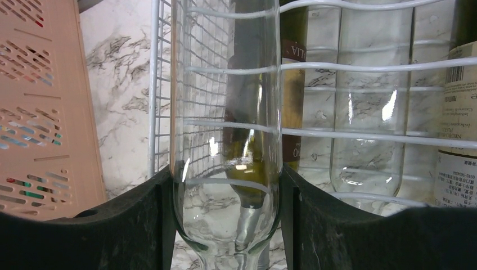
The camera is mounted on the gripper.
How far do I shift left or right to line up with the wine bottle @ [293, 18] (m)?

right 0.051

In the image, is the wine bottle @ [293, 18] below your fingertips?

no

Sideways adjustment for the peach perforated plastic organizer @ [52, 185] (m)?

left 0.229

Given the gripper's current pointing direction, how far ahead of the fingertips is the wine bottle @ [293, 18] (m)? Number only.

0.126

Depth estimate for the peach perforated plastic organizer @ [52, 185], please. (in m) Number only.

0.302

